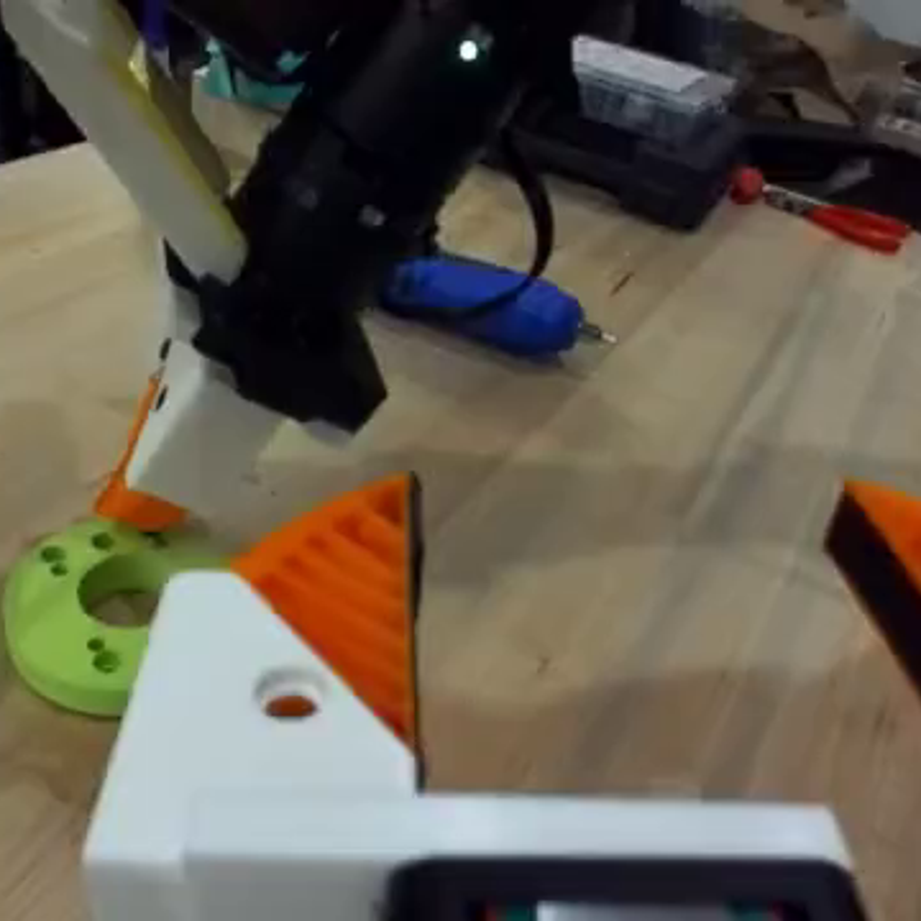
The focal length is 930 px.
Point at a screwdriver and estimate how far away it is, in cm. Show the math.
Pixel: (441, 285)
Opposite edges: (490, 344), (515, 271)
Size in pixels = √((515 - 490)² + (344 - 271)²) = 77 px
Physical size ≈ 4.5 cm
Distance from the camera = focal length × physical size / size in pixels = 930 × 4.5 / 77 = 54.4 cm
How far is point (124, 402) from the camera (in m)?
0.475
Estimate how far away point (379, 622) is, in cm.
16.1
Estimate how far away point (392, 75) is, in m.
0.267
